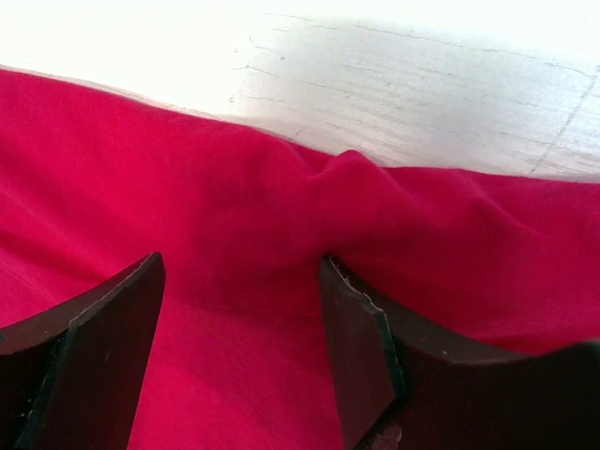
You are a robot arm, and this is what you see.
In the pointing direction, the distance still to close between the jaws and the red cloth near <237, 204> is 2.1 centimeters.
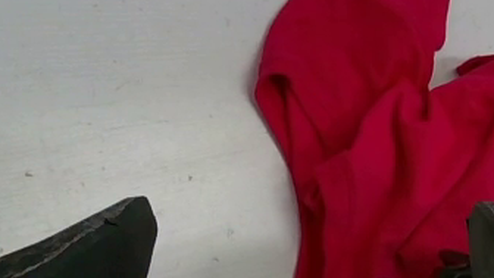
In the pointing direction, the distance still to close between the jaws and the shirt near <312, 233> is 13.1 centimeters.
